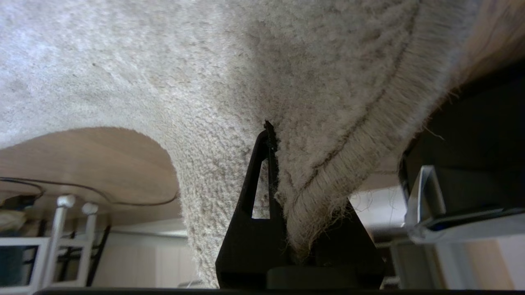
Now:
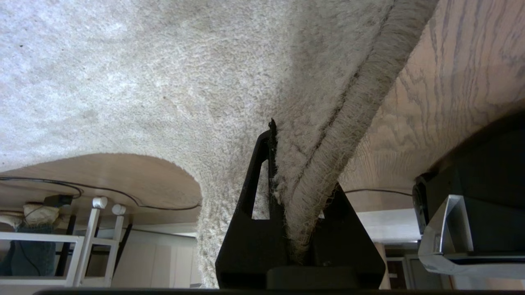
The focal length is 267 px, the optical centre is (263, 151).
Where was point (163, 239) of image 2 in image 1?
[147, 241]
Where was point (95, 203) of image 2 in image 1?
[60, 202]
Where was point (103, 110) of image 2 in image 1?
[32, 81]
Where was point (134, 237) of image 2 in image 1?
[114, 240]
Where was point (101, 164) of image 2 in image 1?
[56, 153]
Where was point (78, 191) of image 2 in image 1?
[39, 189]
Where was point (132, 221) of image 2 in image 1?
[110, 222]
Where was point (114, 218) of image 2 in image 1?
[86, 219]
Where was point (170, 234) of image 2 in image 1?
[154, 235]
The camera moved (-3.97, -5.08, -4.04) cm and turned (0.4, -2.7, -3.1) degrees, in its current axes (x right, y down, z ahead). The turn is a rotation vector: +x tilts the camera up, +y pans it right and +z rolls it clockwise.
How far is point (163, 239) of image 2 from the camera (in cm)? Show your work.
Match in image 1: (147, 241)
Lens distortion: small
Without the rotation = (147, 241) rotated by (-0.4, 2.7, 3.1) degrees = (157, 235)
Disparity in x = 157 - 163 = -6 px, too small to triangulate
Depth ≈ 225.8 cm
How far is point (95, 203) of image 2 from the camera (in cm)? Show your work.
Match in image 1: (60, 202)
Lens distortion: small
Without the rotation = (60, 202) rotated by (-0.4, 2.7, 3.1) degrees = (77, 192)
Disparity in x = 77 - 95 = -18 px
Pixels from centre = 77 - 263 = -186 px
Depth = (focal length · move right - pixels from centre · move ahead) / disparity = (267 · (-3.97) - (-186) · (-4.04)) / (-18) = (-1059.99 - 751.44) / (-18) = -1811.43 / (-18) = 100.6 cm
